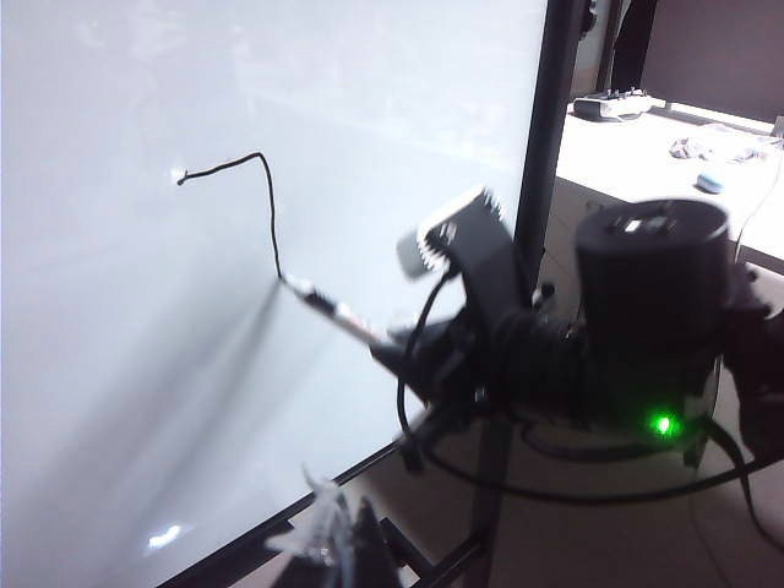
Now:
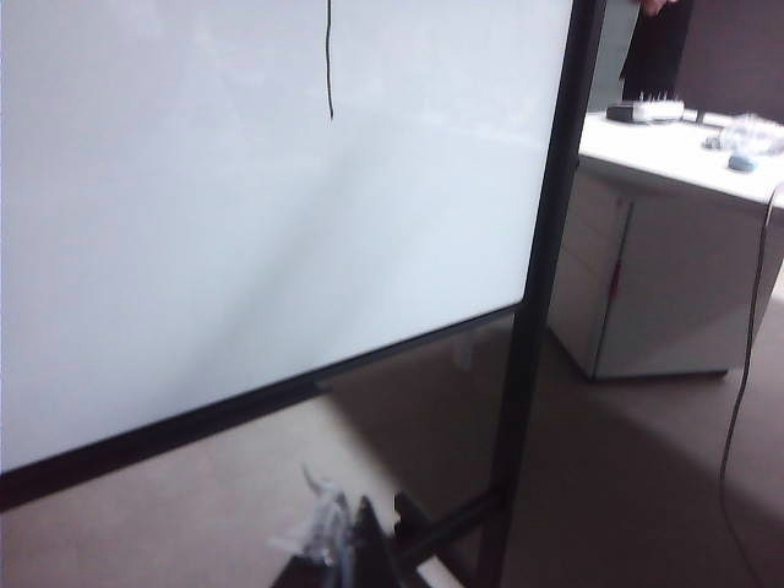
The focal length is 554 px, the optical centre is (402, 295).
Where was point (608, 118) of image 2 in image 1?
[576, 114]
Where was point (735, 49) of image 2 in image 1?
[704, 38]
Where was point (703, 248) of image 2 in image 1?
hidden
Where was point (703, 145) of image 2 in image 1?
[671, 152]
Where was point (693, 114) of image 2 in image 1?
[662, 104]
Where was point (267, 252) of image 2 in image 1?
[225, 427]
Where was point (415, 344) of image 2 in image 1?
[387, 453]
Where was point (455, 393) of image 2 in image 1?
hidden
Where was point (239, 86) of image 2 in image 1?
[179, 293]
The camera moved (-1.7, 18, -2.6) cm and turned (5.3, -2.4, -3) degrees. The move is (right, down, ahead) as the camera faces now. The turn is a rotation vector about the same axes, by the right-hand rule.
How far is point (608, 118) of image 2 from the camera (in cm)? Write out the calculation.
In image 1: (576, 114)
Lens distortion: small
Corrected for the turn = (576, 114) rotated by (-5.3, 2.4, 3) degrees = (605, 177)
Parallax in y = 177 − 118 = 59 px
Pixels from centre = 177 − 295 = -118 px
Depth = (focal length × move down − pixels from centre × move ahead) / parallax = (554 × 18 − (-118) × (-2.6)) / 59 = (9972 − 306.8) / 59 = 9665.2 / 59 = 163.8 cm
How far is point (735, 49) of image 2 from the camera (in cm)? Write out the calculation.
In image 1: (704, 38)
Lens distortion: small
Corrected for the turn = (704, 38) rotated by (-5.3, 2.4, 3) degrees = (735, 109)
Parallax in y = 109 − 49 = 60 px
Pixels from centre = 109 − 295 = -186 px
Depth = (focal length × move down − pixels from centre × move ahead) / parallax = (554 × 18 − (-186) × (-2.6)) / 60 = (9972 − 483.6) / 60 = 9488.4 / 60 = 158.1 cm
